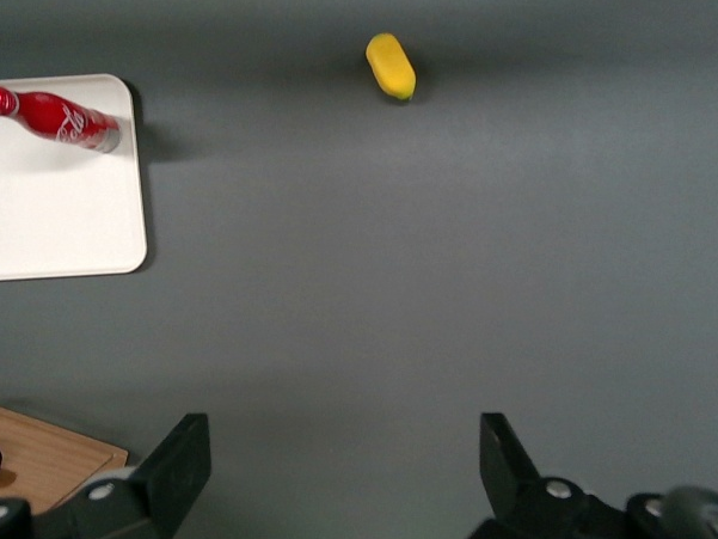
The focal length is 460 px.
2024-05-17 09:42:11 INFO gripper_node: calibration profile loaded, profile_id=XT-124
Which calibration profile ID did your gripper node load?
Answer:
The gripper node loaded calibration profile XT-124.
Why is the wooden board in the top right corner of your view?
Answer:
The wooden board is actually in the bottom left corner, not the top right.
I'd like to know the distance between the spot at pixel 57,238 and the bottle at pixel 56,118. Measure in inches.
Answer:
About 7.8 inches, straight-line.
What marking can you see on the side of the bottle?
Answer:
It has white, flowing script lettering on it.
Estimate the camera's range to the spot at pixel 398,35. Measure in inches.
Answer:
That's 24.0 inches.
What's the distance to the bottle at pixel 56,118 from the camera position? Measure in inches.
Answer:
Around 20.1 inches.
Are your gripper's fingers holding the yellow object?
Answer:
No, the yellow object is lying on the grey surface, well away from the gripper's fingers.
